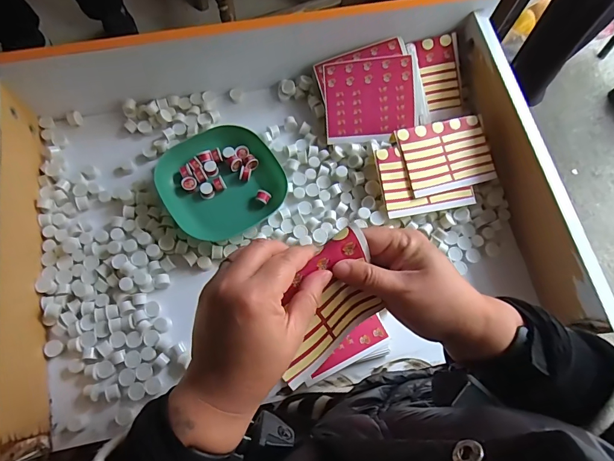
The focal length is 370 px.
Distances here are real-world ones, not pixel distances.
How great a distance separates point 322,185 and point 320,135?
0.070m

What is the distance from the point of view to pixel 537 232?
43.4cm

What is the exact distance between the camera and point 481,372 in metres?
0.277

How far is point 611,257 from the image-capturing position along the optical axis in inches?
42.71

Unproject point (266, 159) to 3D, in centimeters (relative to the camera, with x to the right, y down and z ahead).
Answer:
(-5.0, -8.5, 45.8)

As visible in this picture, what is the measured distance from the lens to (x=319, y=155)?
1.585ft

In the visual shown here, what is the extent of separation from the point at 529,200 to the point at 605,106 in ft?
3.667

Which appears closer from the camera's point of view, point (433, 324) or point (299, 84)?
point (433, 324)

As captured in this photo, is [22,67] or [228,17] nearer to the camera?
[22,67]

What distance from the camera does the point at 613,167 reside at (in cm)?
118.3

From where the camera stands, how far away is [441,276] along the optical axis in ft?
0.877

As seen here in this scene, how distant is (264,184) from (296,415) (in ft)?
0.859

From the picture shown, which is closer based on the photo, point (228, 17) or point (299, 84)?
point (299, 84)

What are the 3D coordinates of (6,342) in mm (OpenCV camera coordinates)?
(-281, 105, 331)

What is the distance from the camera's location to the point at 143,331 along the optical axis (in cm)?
39.2

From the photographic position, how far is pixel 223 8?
2.979 feet

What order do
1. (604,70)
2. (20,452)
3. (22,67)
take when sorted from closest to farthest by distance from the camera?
(20,452) → (22,67) → (604,70)

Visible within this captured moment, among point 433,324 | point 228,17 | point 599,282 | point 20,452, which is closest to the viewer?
point 433,324

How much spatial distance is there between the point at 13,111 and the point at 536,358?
22.29 inches

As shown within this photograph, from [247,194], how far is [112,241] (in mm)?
164

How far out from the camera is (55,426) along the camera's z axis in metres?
0.360

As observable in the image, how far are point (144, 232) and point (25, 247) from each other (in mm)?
122

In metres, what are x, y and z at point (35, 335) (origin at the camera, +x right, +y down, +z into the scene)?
(-0.287, 0.111, 0.376)
